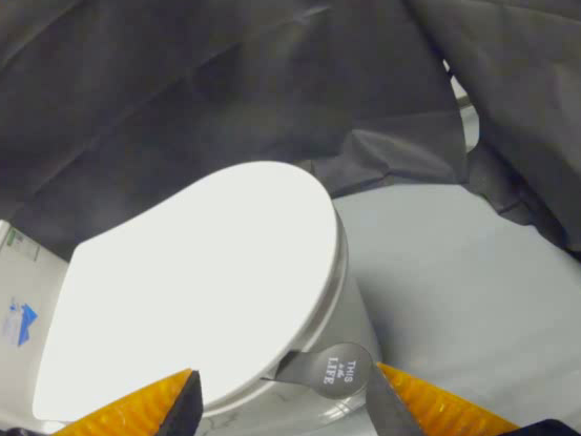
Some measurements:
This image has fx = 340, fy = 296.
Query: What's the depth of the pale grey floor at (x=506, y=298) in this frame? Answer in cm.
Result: About 59.1 cm.
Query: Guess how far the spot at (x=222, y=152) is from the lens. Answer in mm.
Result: Looks like 1042 mm.
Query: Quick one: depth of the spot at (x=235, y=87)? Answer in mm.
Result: About 897 mm from the camera.
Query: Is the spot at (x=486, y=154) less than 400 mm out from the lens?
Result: No.
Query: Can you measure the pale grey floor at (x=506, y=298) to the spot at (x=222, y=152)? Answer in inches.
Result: Close to 36.1 in.
